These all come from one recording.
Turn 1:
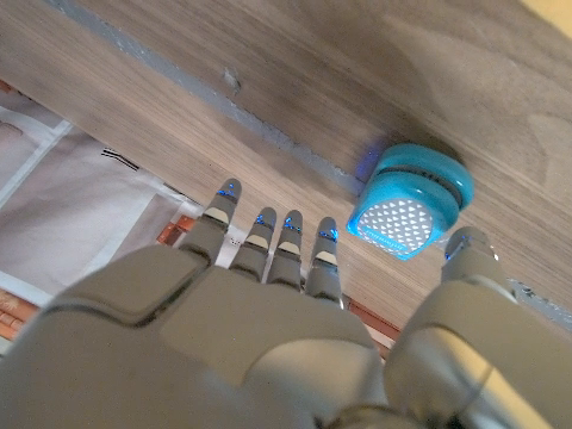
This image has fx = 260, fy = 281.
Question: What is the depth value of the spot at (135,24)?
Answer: That's 18.7 cm.

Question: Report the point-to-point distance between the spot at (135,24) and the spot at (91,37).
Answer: Around 7.0 cm, point to point.

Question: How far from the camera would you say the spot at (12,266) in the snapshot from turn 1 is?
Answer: It's roughly 38.5 cm from the lens.

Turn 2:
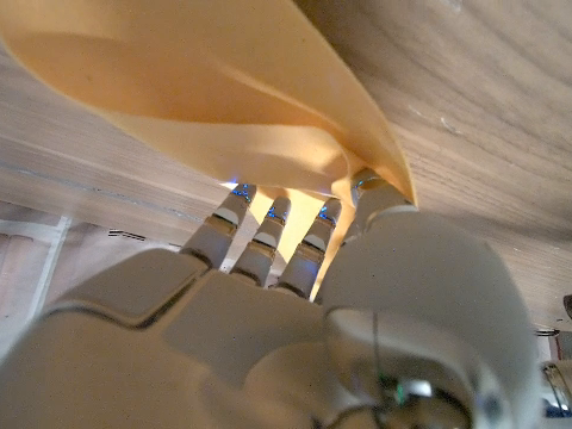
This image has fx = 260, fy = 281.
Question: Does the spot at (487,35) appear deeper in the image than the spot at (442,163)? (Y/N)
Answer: N

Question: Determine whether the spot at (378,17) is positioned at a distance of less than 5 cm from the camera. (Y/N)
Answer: N

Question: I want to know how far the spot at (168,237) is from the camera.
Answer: It's about 45.9 cm away.

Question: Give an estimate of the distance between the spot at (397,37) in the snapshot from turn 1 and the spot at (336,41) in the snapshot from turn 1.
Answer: Around 2.7 cm.

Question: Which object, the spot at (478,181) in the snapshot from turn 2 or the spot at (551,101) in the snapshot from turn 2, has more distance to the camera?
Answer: It would be the spot at (478,181) in the snapshot from turn 2.

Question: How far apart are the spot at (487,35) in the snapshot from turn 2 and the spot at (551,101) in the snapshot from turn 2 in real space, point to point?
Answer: Just about 3.7 cm.

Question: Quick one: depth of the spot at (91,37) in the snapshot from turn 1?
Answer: 22.7 cm or so.

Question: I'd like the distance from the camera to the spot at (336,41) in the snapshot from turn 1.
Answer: About 12.4 cm from the camera.

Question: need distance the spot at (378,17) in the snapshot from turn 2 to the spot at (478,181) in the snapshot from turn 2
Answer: Best guess: 10.0 cm.

